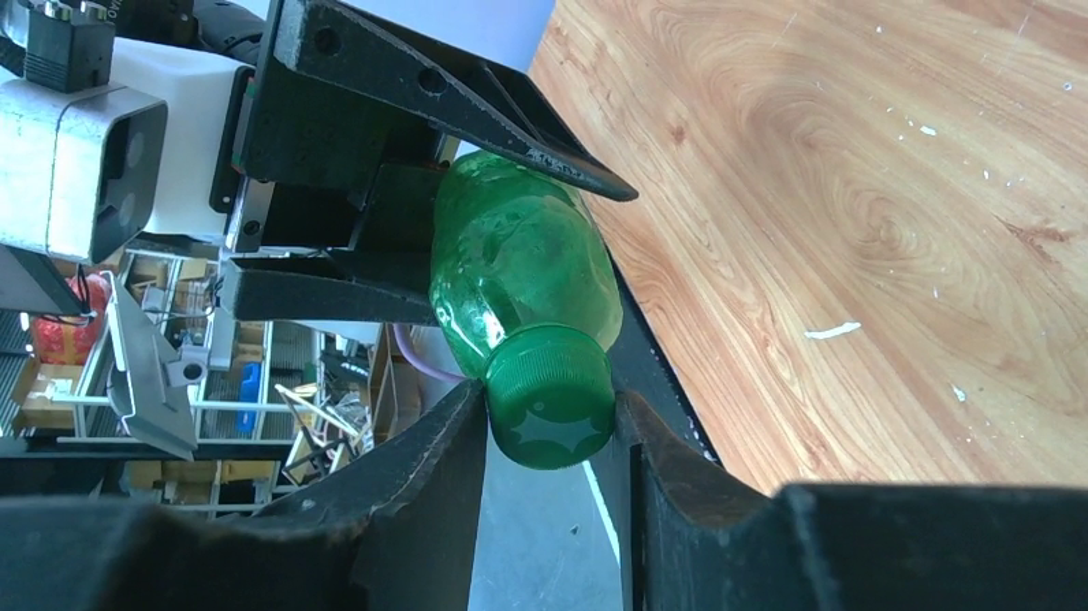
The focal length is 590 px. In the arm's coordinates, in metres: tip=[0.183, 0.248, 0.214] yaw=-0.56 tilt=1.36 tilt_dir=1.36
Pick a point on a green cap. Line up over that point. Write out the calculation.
Green cap: at (550, 399)
Going straight down, the gripper lands at: (959, 435)
Gap right in the picture: about 0.017 m (as if seen from straight overhead; perspective puts the point's pixel left of the landing spot)
Gap up in the picture: about -0.005 m (as if seen from straight overhead; perspective puts the point's pixel above the landing spot)
Picture right, in the arm's axes = (cos(yaw), sin(yaw)) = (cos(-0.56), sin(-0.56)) = (0.847, -0.531)
Picture up, in the arm's axes = (-sin(yaw), cos(yaw)) = (0.531, 0.847)
Move = gap right * picture right + gap up * picture up = 0.017 * (0.847, -0.531) + (-0.005) * (0.531, 0.847) = (0.012, -0.013) m
Goal = tip + move = (0.183, 0.248) + (0.012, -0.013) = (0.195, 0.235) m
Distance to move = sqrt(0.012^2 + (-0.013)^2) = 0.018 m
Lined up already (within 0.02 m)? 0.018 < 0.02, so yes
